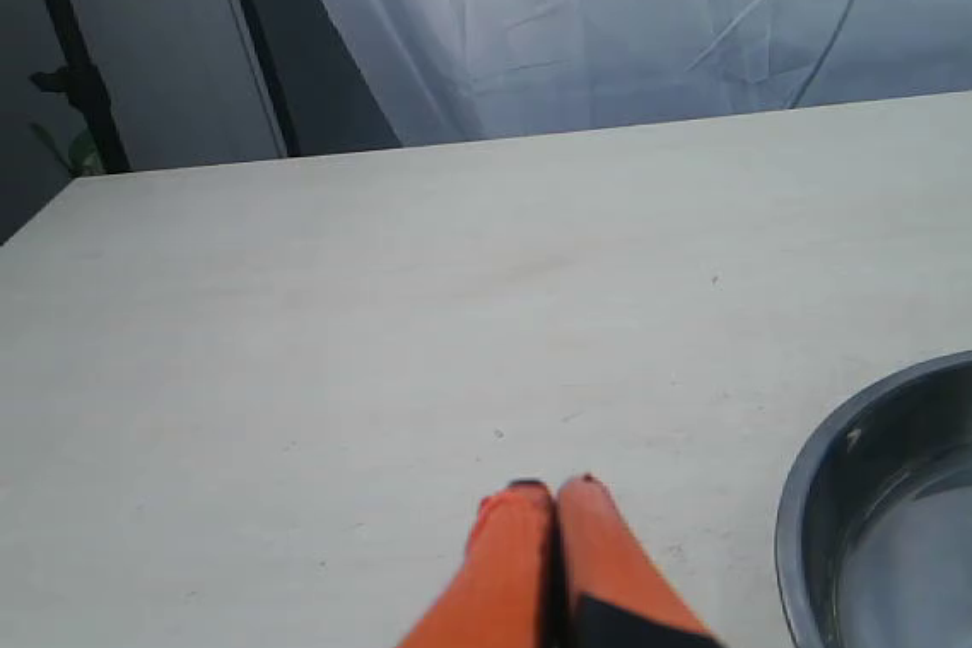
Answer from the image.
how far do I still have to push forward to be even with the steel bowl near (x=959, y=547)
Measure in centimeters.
17.3 cm

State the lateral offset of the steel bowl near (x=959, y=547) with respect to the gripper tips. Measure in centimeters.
Right by 15.7 cm

